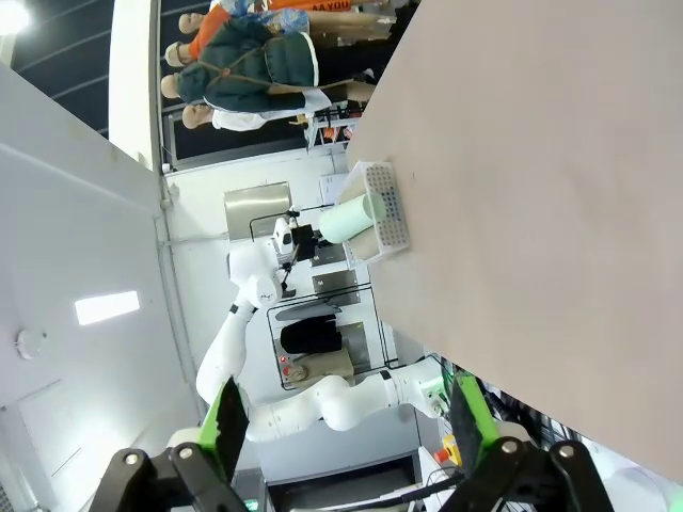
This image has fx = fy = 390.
* **real distance pixel [169, 285] to pixel [599, 454]:** 415cm
* **real distance pixel [433, 461] to pixel [541, 31]:** 131cm
* **real distance pixel [109, 432] to pixel [153, 153]:** 294cm
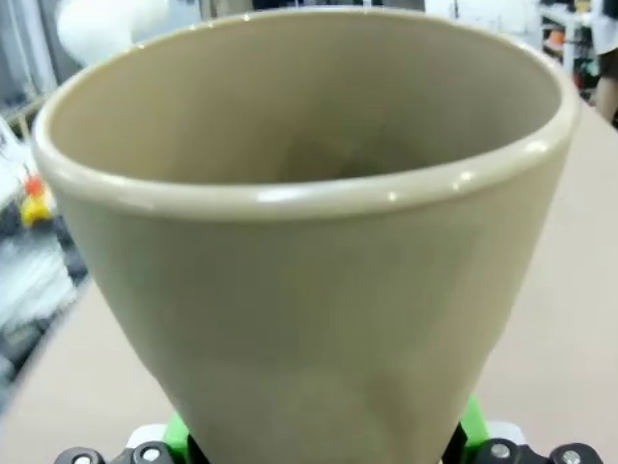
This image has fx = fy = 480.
* **real distance pixel [57, 377] to pixel [584, 21]:** 283cm
* **real distance pixel [593, 410] to pixel [577, 228]:** 20cm
* **real distance pixel [23, 114] to pixel [567, 415]:** 318cm
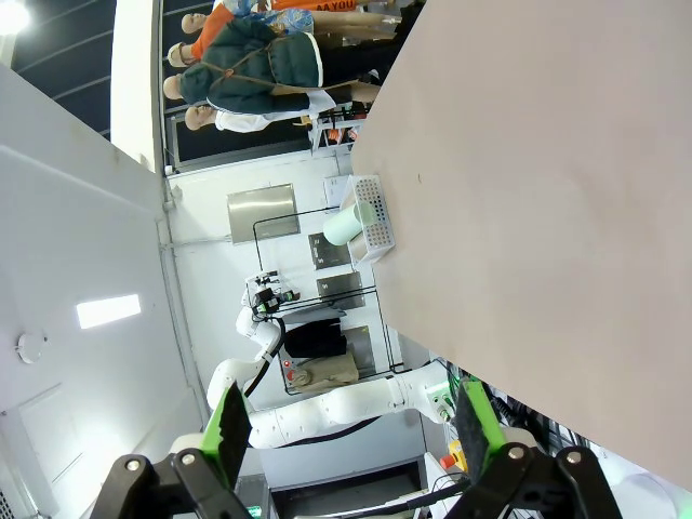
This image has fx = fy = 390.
* **real distance pixel [460, 27] to pixel [361, 159]:** 73cm
* **real distance pixel [364, 23] to pixel [634, 268]:** 238cm
* **real distance pixel [216, 261] to pixel [107, 306]:** 166cm
